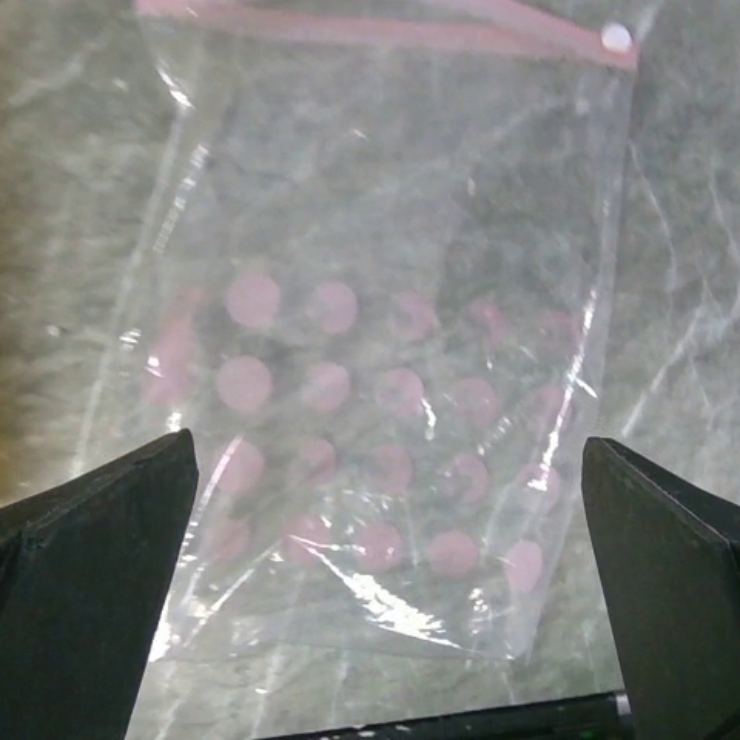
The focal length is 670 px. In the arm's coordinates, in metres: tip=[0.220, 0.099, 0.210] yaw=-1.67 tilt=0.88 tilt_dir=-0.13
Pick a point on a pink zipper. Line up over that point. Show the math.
Pink zipper: at (523, 31)
Going straight down, the gripper lands at: (393, 405)
Offset right in the picture ≈ 0.070 m
Offset up in the picture ≈ 0.200 m
Picture right, in the arm's axes = (cos(yaw), sin(yaw)) = (cos(-1.67), sin(-1.67)) = (-0.099, -0.995)
Picture up, in the arm's axes = (-sin(yaw), cos(yaw)) = (0.995, -0.099)
Move = offset right × picture right + offset up × picture up = 0.070 × (-0.099, -0.995) + 0.200 × (0.995, -0.099) = (0.192, -0.089) m
Target = tip + move = (0.220, 0.099) + (0.192, -0.089) = (0.412, 0.010) m
Length of the move = √(0.192² + (-0.089)²) = 0.212 m
Lined up already (within 0.02 m)? 0.212 ≥ 0.02, so no
